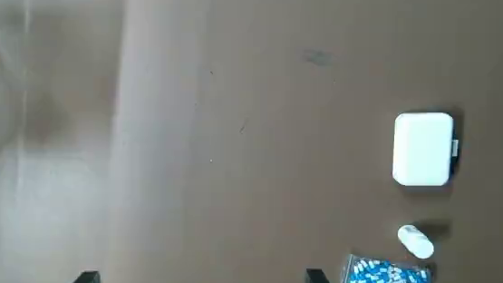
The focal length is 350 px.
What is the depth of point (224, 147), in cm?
57.1
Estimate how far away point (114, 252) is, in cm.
62.1
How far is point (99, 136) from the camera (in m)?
0.586
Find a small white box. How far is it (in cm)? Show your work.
Pixel: (424, 149)
Edges: (424, 112), (424, 185)
Apparent size = 185 - 112 = 73 px
Physical size: about 10.8 cm
Depth = focal length * physical size / apparent size = 350 * 10.8 / 73 = 51.8 cm
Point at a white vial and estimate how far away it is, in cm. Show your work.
Pixel: (410, 235)
Edges: (401, 227), (429, 256)
Apparent size = sqrt((429 - 401)^2 + (256 - 227)^2) = 40 px
Physical size: about 6.0 cm
Depth = focal length * physical size / apparent size = 350 * 6.0 / 40 = 52.5 cm
